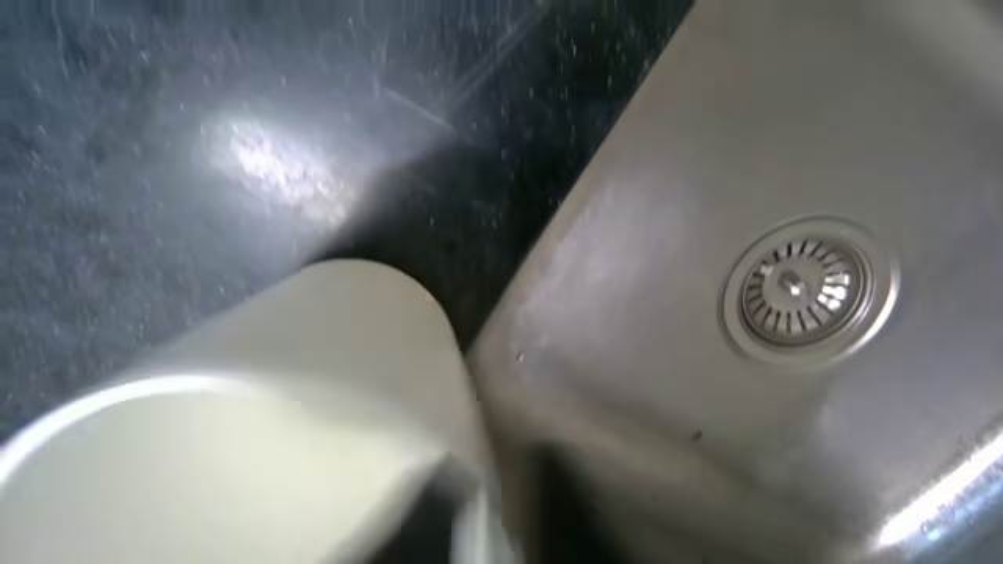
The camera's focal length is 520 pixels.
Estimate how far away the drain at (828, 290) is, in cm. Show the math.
Actual size ≈ 10.6 cm
Edge pixels: (726, 290), (895, 290)
Size in the image = 895 - 726 = 169 px
Distance from the camera = focal length × actual size / size in the image = 520 × 10.6 / 169 = 32.6 cm
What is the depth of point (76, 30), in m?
0.124
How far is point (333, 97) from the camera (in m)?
0.128
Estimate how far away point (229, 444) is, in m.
0.110
